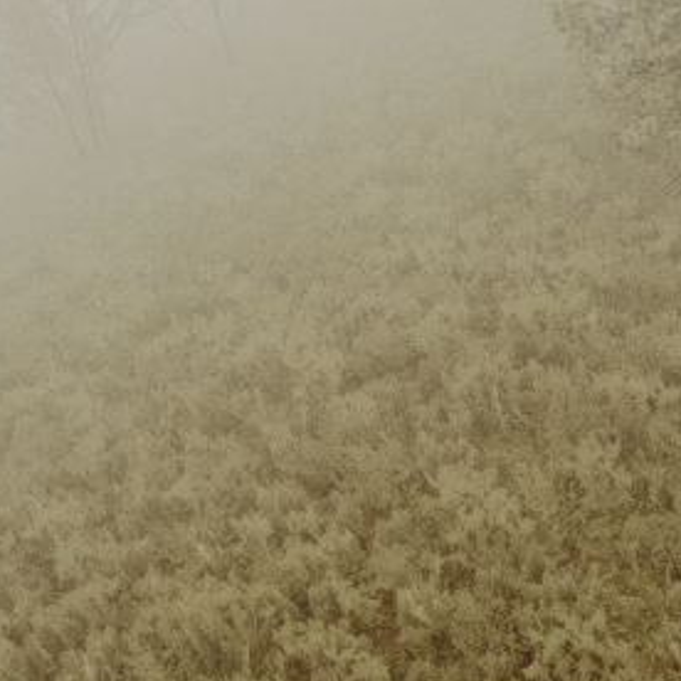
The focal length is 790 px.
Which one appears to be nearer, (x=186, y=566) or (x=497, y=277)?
(x=186, y=566)

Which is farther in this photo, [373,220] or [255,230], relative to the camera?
[255,230]

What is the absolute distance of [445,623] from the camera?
4.92m

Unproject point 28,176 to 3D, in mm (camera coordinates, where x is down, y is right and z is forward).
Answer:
(-4036, -7657, 18380)

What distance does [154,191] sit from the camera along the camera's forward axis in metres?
14.2

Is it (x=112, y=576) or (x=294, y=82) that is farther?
(x=294, y=82)

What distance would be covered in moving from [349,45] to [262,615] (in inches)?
605

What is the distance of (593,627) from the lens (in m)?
5.04

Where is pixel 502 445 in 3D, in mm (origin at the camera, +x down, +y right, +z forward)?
(848, 1250, 6682)

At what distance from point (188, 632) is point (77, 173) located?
13.8 metres

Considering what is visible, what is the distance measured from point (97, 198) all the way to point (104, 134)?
165 inches

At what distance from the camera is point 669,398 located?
5963mm

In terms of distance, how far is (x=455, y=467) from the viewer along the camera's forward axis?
602cm

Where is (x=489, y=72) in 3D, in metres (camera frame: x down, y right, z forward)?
(-4.61, 2.45, 14.31)

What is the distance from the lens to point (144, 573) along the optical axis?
6.44 meters

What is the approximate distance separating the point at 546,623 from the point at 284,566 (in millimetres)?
1730

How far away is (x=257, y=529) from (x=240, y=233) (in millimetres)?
5684

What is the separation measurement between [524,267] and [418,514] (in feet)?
9.40

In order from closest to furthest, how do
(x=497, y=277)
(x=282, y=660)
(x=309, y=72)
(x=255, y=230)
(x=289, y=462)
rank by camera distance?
(x=282, y=660), (x=289, y=462), (x=497, y=277), (x=255, y=230), (x=309, y=72)

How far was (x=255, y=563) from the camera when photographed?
18.8 feet

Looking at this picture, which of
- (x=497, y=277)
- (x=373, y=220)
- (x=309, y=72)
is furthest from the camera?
(x=309, y=72)

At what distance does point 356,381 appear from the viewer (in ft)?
26.3

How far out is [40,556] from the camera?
6.63 metres
